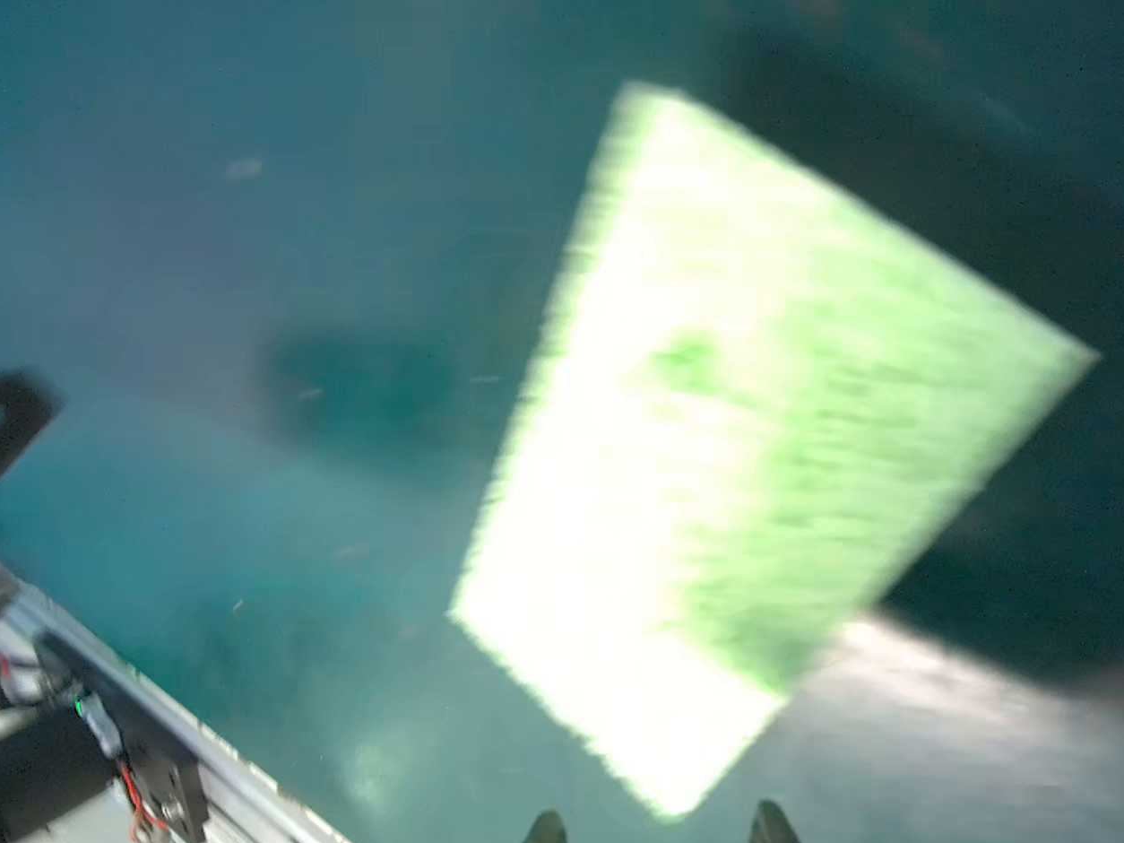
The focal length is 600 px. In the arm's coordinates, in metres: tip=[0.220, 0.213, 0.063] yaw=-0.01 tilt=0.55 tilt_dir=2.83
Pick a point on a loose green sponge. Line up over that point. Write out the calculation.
Loose green sponge: at (759, 420)
Going straight down, the gripper lands at: (717, 723)
Error right in the picture ~ 0.006 m
Error up in the picture ~ 0.057 m
Picture right, in the arm's axes = (cos(yaw), sin(yaw)) = (cos(-0.01), sin(-0.01)) = (1.000, -0.010)
Picture up, in the arm's axes = (-sin(yaw), cos(yaw)) = (0.010, 1.000)
Move = error right * picture right + error up * picture up = 0.006 * (1.000, -0.010) + 0.057 * (0.010, 1.000) = (0.007, 0.057) m
New position = tip + move = (0.220, 0.213) + (0.007, 0.057) = (0.227, 0.270) m
Length of the move = sqrt(0.007**2 + 0.057**2) = 0.057 m
Lined up before moving (within 0.02 m)? 0.057 >= 0.02, so no
